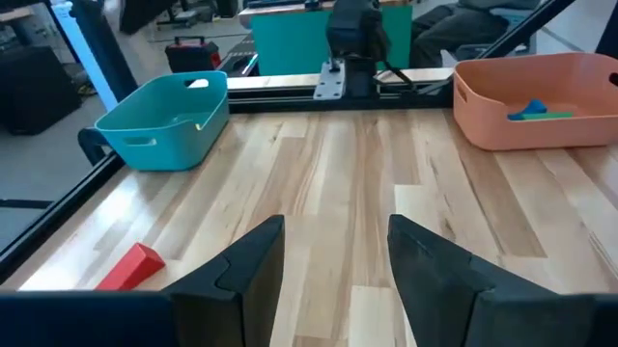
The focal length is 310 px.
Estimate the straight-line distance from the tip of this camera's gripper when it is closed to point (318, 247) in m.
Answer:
0.219

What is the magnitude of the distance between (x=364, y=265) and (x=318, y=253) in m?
0.048

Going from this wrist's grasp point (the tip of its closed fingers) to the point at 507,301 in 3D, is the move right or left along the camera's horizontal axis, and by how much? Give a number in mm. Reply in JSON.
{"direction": "right", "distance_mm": 24}

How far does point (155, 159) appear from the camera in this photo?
17.23 inches

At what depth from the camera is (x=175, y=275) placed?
313 millimetres

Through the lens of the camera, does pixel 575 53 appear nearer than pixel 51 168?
Yes

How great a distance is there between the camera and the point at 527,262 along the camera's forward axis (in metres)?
0.282

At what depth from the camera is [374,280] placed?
0.286 metres

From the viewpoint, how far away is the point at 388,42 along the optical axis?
0.498m

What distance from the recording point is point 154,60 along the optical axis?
3700mm

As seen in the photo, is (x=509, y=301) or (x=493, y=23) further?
(x=493, y=23)

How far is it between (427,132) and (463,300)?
0.440 metres

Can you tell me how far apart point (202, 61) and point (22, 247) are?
277.4 centimetres

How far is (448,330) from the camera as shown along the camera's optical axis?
0.070 meters

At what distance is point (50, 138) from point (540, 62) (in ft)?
10.631

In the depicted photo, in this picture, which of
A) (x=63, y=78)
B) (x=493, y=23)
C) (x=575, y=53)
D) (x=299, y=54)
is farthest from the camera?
(x=63, y=78)

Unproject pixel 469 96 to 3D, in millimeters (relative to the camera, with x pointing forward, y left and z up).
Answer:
(403, -205, 103)

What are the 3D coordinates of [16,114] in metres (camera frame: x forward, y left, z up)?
(2.520, 2.391, 0.505)

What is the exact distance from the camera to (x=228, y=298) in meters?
0.054

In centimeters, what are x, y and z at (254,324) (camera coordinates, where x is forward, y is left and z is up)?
(6.8, 1.2, -3.2)

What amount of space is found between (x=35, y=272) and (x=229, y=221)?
0.691 ft

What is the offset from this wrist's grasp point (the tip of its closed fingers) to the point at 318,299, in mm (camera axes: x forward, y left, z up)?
(167, 4, -90)

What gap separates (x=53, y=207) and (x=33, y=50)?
3.186m

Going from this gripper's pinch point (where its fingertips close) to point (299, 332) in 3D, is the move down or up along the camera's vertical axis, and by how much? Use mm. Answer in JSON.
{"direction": "down", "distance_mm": 109}

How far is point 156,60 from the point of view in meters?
3.690

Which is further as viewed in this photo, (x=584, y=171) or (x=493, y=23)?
(x=493, y=23)

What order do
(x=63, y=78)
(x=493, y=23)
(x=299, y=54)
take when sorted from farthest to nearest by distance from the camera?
(x=63, y=78) → (x=299, y=54) → (x=493, y=23)
